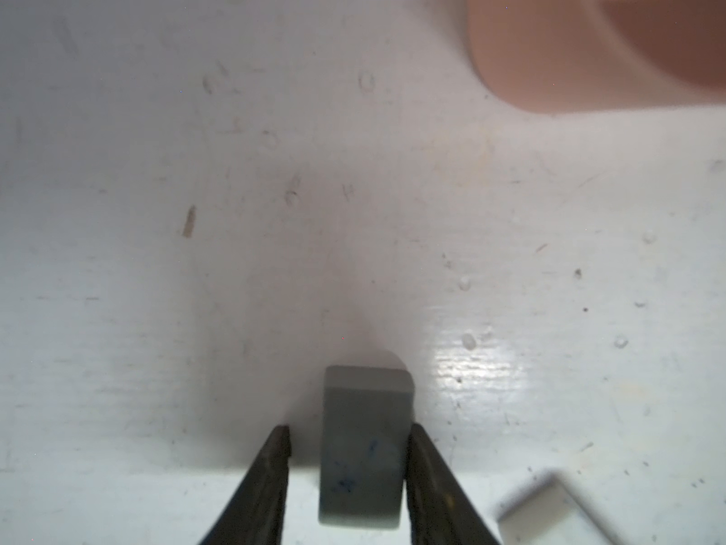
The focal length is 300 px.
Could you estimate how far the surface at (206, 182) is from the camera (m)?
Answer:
0.070 metres.
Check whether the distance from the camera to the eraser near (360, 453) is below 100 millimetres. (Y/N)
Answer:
Y.
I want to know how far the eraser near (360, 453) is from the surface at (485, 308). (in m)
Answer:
0.048 metres.
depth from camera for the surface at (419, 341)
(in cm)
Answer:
8.2 centimetres.
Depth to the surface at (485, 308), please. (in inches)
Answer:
3.2 inches.
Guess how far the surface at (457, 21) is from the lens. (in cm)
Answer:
6.3 centimetres.
